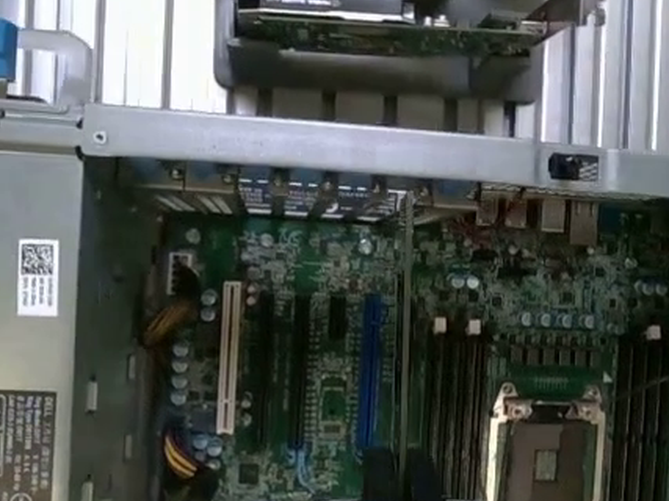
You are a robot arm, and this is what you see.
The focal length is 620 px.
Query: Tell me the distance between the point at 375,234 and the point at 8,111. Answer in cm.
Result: Best guess: 21.3 centimeters.
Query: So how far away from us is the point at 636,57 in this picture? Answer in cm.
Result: It's roughly 41.5 centimeters from the lens.
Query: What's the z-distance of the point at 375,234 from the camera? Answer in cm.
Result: That's 37.0 centimeters.
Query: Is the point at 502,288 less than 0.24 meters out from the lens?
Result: No.
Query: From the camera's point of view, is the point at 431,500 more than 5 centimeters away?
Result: Yes.
